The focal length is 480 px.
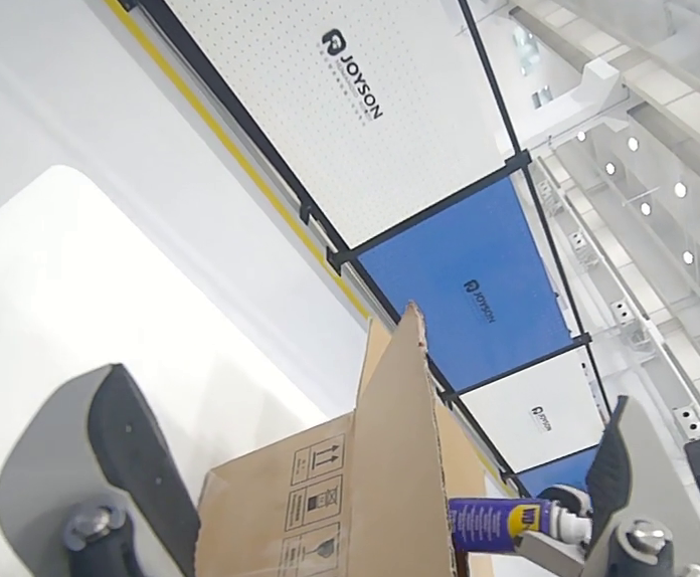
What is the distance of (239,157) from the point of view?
7.800 ft

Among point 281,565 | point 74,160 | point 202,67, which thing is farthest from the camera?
point 202,67

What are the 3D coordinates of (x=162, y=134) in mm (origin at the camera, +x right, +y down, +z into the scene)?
(-677, -551, 1881)

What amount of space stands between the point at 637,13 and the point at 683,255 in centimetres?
328.0

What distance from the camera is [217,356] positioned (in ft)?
1.728

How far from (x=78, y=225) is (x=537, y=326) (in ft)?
9.999

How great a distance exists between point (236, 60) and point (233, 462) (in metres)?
2.188

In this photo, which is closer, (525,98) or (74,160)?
(74,160)

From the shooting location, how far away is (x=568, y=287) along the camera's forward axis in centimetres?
293.6

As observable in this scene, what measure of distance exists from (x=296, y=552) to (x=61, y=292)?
10.99 inches

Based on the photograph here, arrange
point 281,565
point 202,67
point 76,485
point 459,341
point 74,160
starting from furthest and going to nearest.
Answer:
1. point 459,341
2. point 202,67
3. point 74,160
4. point 281,565
5. point 76,485

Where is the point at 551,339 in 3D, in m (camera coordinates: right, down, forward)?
(1.364, 0.336, 3.169)

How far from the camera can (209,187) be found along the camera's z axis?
2.020m

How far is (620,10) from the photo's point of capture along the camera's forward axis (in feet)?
22.219

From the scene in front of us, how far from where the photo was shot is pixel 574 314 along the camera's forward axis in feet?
10.004

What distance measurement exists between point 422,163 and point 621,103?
19.344 feet

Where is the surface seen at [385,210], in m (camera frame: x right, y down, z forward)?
(0.194, -0.404, 2.642)

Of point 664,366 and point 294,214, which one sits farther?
point 664,366

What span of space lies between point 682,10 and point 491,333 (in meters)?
5.494

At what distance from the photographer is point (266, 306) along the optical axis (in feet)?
6.571

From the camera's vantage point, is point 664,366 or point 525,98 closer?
point 664,366

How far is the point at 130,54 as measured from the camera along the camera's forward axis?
1925mm

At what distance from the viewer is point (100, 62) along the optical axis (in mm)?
1737
